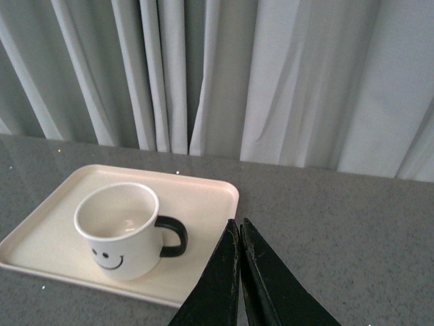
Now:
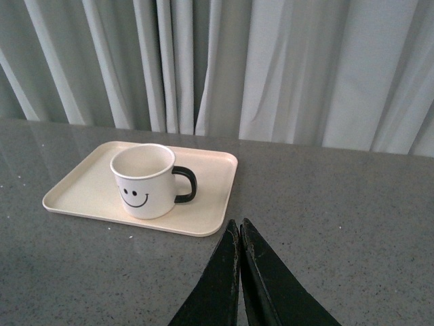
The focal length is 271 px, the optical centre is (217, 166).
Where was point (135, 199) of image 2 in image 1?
[107, 261]
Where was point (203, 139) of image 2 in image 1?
[198, 161]
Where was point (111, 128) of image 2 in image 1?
[93, 145]
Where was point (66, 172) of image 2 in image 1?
[32, 205]
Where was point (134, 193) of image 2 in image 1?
[105, 255]
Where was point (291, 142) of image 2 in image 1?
[302, 165]
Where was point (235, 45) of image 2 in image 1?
[237, 53]
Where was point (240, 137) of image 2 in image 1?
[242, 159]
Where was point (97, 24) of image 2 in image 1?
[68, 26]
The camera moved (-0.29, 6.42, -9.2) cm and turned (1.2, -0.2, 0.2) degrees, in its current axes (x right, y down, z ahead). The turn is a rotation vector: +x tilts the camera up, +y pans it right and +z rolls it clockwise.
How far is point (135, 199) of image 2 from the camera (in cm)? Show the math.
In image 1: (107, 261)
Lens distortion: small
Without the rotation = (107, 261) rotated by (-1.2, 0.2, -0.2) degrees = (108, 268)
Disparity in y = 268 - 199 = 69 px
Pixels from centre = 268 - 166 = 102 px
Depth = (focal length · move down - pixels from centre · move ahead) / disparity = (271 · 6.42 - 102 · (-9.2)) / 69 = (1739.82 - (-938.4)) / 69 = 2678.22 / 69 = 38.8 cm
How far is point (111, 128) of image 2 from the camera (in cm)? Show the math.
In image 1: (93, 145)
Lens distortion: small
Without the rotation = (93, 145) rotated by (-1.2, 0.2, -0.2) degrees = (94, 151)
Disparity in y = 151 - 128 = 23 px
Pixels from centre = 151 - 166 = -15 px
Depth = (focal length · move down - pixels from centre · move ahead) / disparity = (271 · 6.42 - (-15) · (-9.2)) / 23 = (1739.82 - 138) / 23 = 1601.82 / 23 = 69.6 cm
